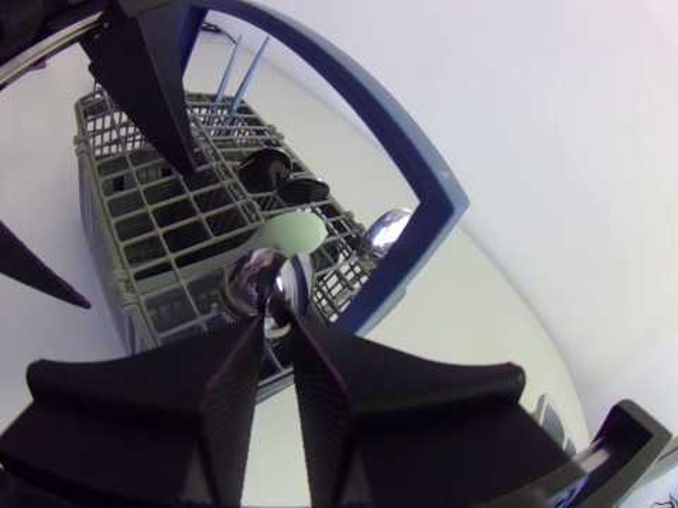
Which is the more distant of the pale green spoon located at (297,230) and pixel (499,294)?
Pixel (499,294) is further.
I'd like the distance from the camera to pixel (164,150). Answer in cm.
It's about 12.0 centimeters away.
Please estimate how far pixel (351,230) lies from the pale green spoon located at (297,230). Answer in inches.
They're about 2.3 inches apart.
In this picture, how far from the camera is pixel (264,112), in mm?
520 millimeters, roughly.
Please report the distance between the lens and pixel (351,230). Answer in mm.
Somewhere near 201 millimeters.
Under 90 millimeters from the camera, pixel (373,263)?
no
